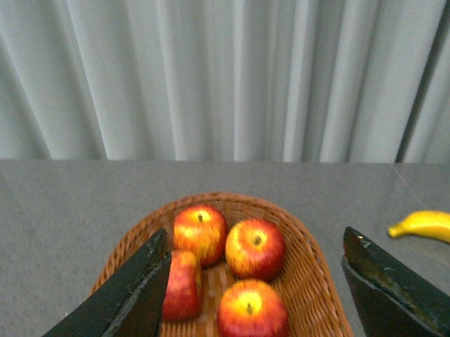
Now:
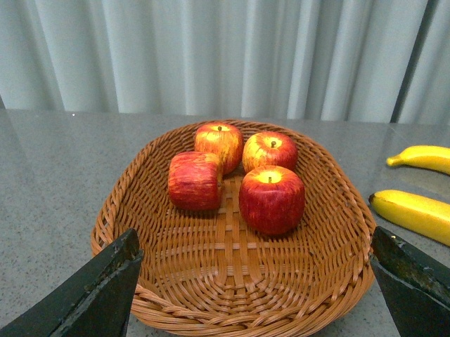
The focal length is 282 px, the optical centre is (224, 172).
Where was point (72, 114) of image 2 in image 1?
[59, 163]
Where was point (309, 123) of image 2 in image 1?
[306, 169]
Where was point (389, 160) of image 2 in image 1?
[391, 230]
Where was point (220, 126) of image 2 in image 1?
[200, 211]
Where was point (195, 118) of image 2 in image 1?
[184, 165]
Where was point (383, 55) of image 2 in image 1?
[385, 96]
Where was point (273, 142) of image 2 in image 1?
[257, 238]
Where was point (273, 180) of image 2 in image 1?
[251, 312]
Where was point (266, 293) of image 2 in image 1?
out of view
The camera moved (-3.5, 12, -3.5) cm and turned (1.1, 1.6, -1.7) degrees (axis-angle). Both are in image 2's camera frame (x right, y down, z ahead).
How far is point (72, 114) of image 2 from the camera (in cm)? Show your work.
In image 1: (59, 163)
Lens distortion: small
Without the rotation = (59, 163) rotated by (-1.1, -1.6, 1.7) degrees = (49, 163)
Disparity in y = 163 - 114 = 49 px
Pixels from centre = 163 - 172 = -9 px
Depth = (focal length · move down - pixels from centre · move ahead) / disparity = (282 · 12 - (-9) · (-3.5)) / 49 = (3384 - 31.5) / 49 = 3352.5 / 49 = 68.4 cm
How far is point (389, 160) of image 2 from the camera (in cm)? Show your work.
In image 1: (391, 230)
Lens distortion: small
Without the rotation = (391, 230) rotated by (-1.1, -1.6, 1.7) degrees = (379, 239)
Disparity in y = 239 - 160 = 79 px
Pixels from centre = 239 - 172 = 67 px
Depth = (focal length · move down - pixels from centre · move ahead) / disparity = (282 · 12 - 67 · (-3.5)) / 79 = (3384 - (-234.5)) / 79 = 3618.5 / 79 = 45.8 cm
